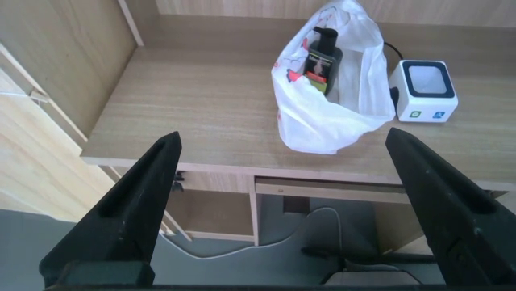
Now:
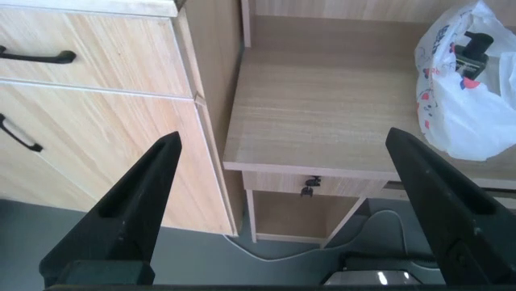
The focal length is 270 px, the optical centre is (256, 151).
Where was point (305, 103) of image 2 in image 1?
[178, 99]
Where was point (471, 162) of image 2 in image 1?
[321, 155]
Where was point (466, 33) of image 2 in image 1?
[315, 28]
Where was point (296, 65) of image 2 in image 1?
[182, 63]
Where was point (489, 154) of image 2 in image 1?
[330, 147]
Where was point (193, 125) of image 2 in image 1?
[47, 121]
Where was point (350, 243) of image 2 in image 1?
[285, 241]
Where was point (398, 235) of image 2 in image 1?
[334, 232]
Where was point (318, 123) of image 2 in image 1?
[183, 118]
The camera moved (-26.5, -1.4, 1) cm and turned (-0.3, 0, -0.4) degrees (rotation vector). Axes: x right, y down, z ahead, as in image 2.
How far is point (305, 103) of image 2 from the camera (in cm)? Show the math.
Same point in image 1: (178, 99)
Lens distortion: small
Without the rotation = (178, 99) rotated by (0.3, 0, 0.4) degrees = (178, 97)
Disparity in x = 178 − 305 = -127 px
Pixels from centre = 178 − 256 = -78 px
Depth = (focal length × move right − pixels from centre × move ahead) ÷ disparity = (270 × (-26.5) − (-78) × 1) ÷ (-127) = (-7155 − (-78)) ÷ (-127) = -7077 ÷ (-127) = 55.7 cm
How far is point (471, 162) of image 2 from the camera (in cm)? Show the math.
Same point in image 1: (321, 155)
Lens distortion: small
Without the rotation = (321, 155) rotated by (0.3, 0, 0.4) degrees = (321, 154)
Disparity in x = 321 − 471 = -150 px
Pixels from centre = 321 − 256 = 65 px
Depth = (focal length × move right − pixels from centre × move ahead) ÷ disparity = (270 × (-26.5) − 65 × 1) ÷ (-150) = (-7155 − 65) ÷ (-150) = -7220 ÷ (-150) = 48.1 cm
